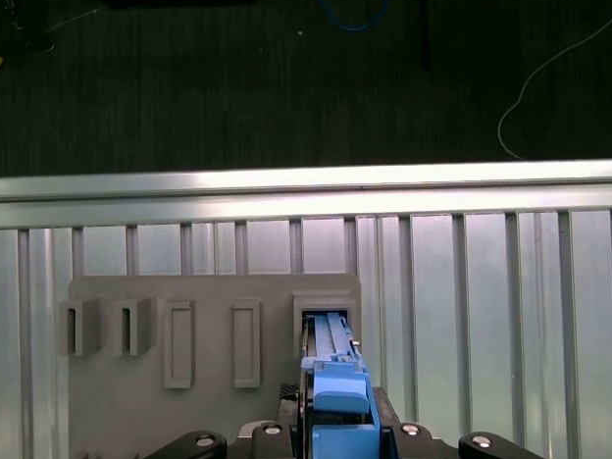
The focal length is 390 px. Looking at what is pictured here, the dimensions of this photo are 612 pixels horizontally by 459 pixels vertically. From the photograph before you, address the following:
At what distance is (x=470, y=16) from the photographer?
44.66 inches

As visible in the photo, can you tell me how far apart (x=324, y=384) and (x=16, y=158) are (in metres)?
1.31

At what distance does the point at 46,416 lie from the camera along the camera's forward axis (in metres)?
0.28

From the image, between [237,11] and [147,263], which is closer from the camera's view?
[147,263]

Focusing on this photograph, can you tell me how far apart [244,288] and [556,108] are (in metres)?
1.23

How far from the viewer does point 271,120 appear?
110.6cm

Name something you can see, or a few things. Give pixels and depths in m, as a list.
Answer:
- rail (331, 386): 0.124 m

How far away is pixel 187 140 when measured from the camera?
43.35 inches

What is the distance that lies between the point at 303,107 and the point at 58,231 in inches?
36.07

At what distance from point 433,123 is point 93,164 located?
97.9 centimetres

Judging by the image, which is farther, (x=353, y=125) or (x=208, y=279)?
(x=353, y=125)

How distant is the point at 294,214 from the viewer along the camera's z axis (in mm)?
283

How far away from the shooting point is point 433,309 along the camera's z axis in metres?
0.28

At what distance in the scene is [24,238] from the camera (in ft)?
0.92

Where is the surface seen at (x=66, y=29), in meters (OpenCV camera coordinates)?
(-0.684, -0.569, 1.103)

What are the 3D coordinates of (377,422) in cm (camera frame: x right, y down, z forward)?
(2.2, 5.8, 11.6)

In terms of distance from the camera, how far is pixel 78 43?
110.3cm
